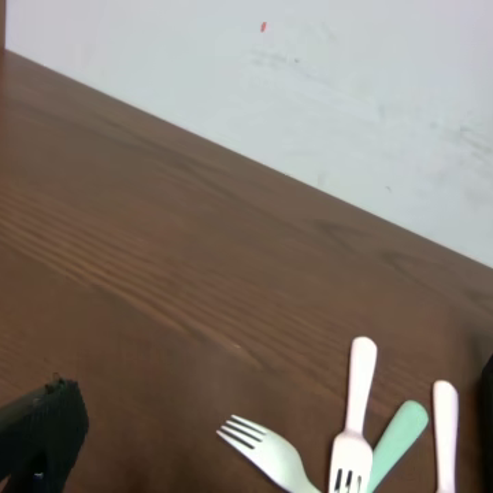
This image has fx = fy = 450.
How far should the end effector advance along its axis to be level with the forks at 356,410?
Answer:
175mm
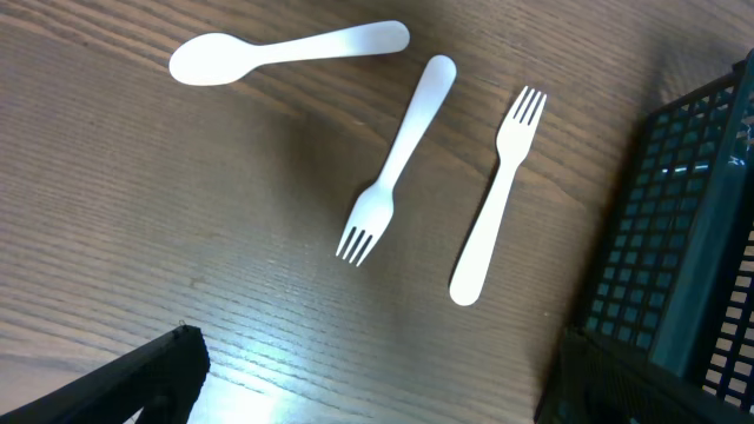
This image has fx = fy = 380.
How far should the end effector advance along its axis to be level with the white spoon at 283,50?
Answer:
207mm
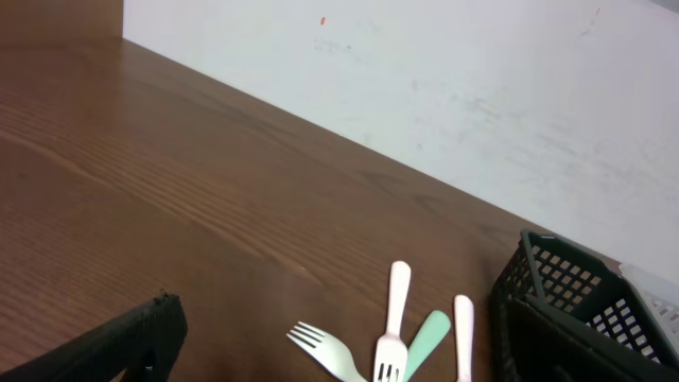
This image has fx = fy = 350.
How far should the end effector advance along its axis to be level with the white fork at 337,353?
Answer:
121mm
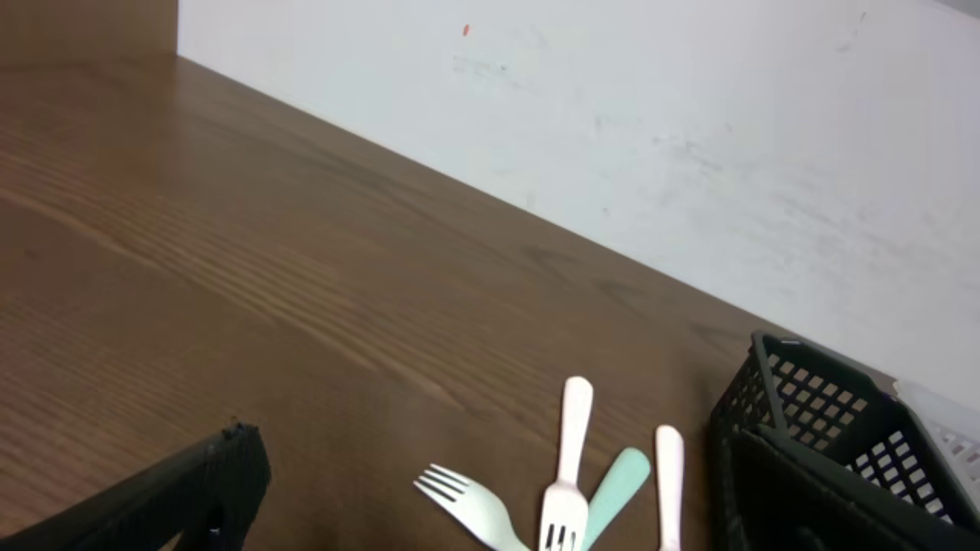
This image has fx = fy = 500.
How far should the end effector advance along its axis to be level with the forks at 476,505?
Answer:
122mm
